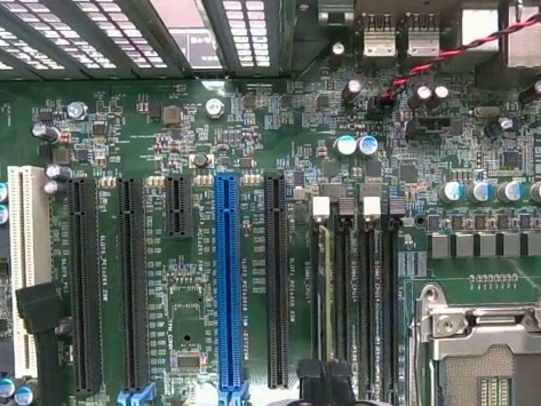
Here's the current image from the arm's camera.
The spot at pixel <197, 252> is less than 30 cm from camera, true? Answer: Yep
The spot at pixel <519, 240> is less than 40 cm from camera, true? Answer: Yep
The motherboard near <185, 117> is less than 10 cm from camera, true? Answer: Nope
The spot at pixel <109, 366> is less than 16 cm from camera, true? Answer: Nope
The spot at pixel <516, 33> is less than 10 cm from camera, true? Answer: Nope
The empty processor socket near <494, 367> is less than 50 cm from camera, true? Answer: Yep
